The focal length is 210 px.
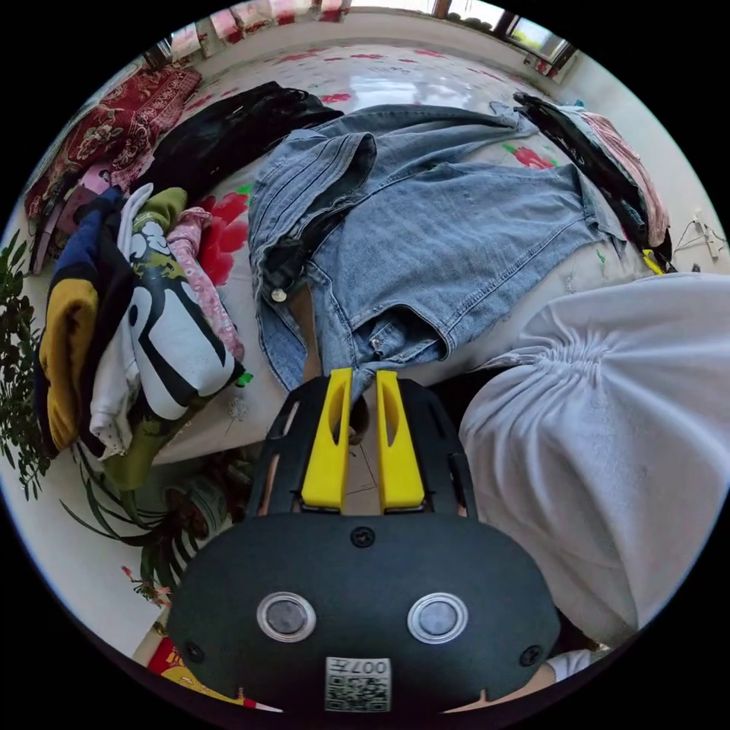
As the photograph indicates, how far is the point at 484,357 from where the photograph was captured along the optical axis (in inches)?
10.31

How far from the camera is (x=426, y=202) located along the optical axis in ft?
0.719

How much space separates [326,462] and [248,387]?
207 millimetres

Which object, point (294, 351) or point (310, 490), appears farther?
point (294, 351)

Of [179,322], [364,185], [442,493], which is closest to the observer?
[442,493]

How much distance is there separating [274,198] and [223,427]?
0.287m

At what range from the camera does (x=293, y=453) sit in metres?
0.073

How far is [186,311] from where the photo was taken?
0.489 feet

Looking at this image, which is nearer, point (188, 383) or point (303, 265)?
point (188, 383)

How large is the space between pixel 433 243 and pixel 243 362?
26.4cm

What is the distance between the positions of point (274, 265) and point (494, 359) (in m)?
0.295

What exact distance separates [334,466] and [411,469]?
2.7cm

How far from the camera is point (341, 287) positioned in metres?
0.202

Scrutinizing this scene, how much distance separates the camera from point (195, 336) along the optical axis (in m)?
0.151

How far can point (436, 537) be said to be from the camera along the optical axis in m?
0.045

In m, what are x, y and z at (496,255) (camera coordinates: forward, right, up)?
(0.221, 0.164, 0.150)

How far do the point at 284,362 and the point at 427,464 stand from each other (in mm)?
199

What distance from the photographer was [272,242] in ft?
0.608

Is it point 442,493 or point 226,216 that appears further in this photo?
point 226,216

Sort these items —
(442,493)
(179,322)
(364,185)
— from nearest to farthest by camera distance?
(442,493), (179,322), (364,185)

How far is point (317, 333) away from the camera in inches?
8.31

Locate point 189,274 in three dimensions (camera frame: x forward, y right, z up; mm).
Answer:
(182, -211, 114)

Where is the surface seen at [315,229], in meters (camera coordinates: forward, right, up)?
(0.212, -0.062, 0.166)
